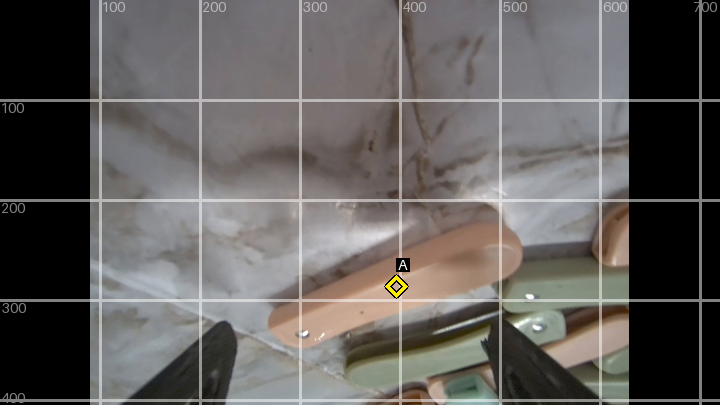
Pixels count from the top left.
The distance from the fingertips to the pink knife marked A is 0.9 inches.
